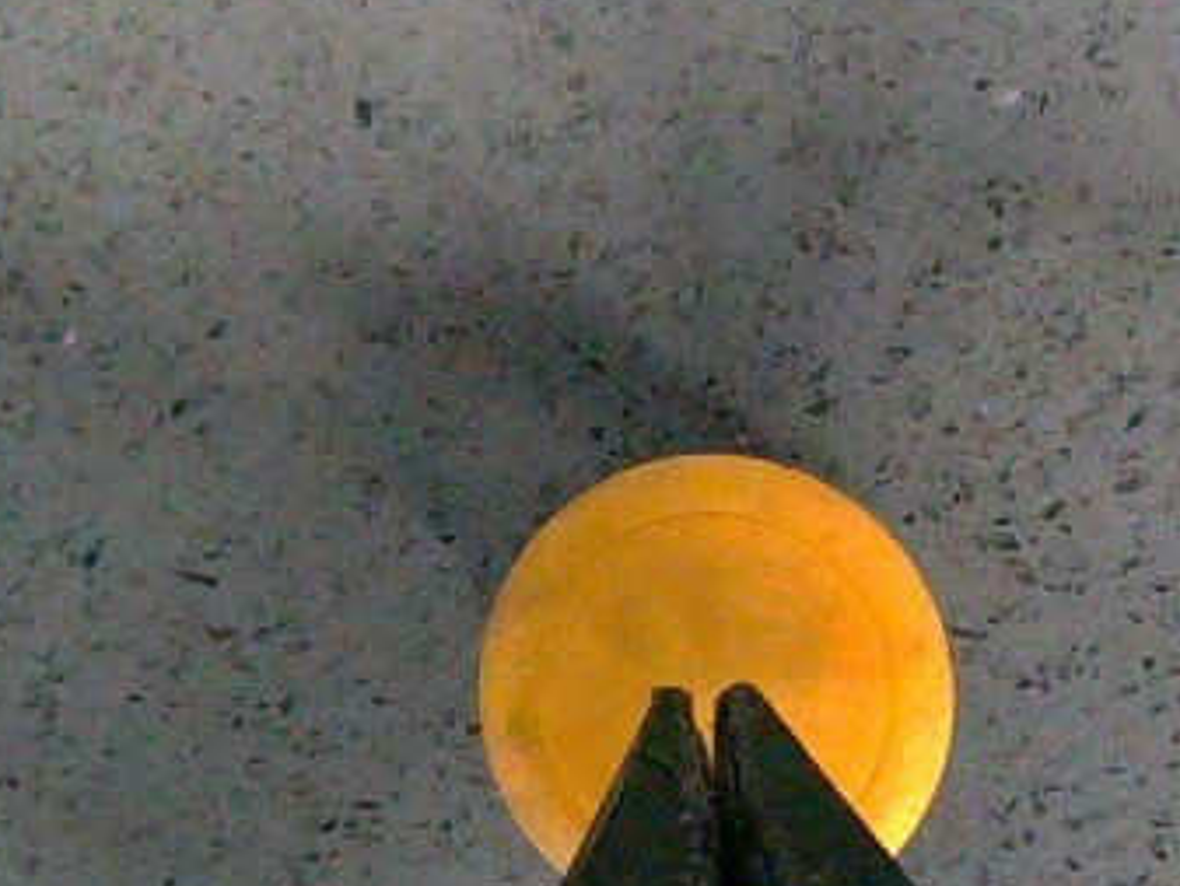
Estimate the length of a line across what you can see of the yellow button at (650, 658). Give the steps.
Physical span ≈ 3.8 cm
Edges: (479, 668), (951, 643)
Span in pixels = √((951 − 479)² + (668 − 643)²) = 473 px
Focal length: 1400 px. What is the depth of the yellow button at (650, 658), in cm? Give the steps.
Depth = focal length × physical span ÷ span in pixels = 1400 × 3.8 ÷ 473 = 11.2 cm
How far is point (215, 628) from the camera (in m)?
0.190
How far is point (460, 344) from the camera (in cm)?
19.3
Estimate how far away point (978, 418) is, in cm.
18.3
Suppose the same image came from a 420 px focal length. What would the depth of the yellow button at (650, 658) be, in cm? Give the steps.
Depth = focal length × physical span ÷ span in pixels = 420 × 3.8 ÷ 473 = 3.4 cm
